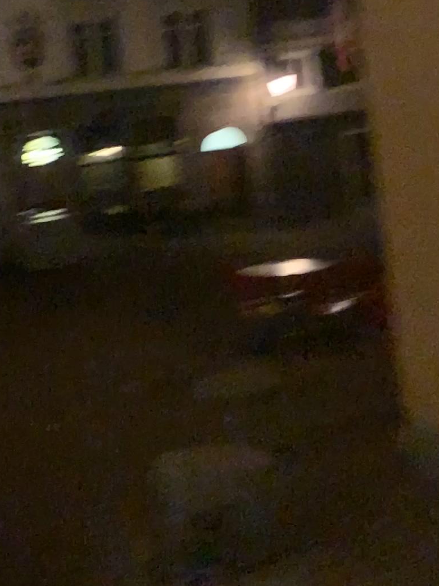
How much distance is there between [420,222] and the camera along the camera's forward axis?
3874 millimetres

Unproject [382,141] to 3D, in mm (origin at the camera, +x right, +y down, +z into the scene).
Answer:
(720, -672, 4025)

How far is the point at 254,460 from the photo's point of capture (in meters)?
3.83

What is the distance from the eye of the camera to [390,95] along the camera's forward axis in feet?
12.8

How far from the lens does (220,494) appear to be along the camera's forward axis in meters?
3.75

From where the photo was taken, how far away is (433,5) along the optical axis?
11.5 feet

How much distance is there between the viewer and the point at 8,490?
4.62 m

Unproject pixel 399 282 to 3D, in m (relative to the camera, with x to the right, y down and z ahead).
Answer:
(0.79, -0.06, 4.09)

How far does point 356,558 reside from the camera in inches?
141

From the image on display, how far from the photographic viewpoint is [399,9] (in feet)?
12.2

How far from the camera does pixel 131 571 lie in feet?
12.3
